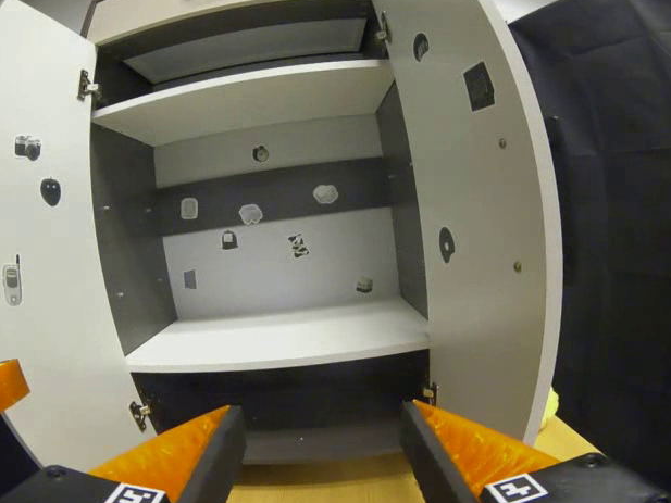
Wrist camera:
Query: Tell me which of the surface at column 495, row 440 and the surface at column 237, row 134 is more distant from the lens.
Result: The surface at column 237, row 134
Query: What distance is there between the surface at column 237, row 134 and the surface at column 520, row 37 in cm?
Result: Approximately 104 centimetres
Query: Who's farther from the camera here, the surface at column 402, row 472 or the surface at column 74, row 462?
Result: The surface at column 402, row 472
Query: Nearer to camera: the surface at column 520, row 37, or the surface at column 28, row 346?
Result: The surface at column 28, row 346
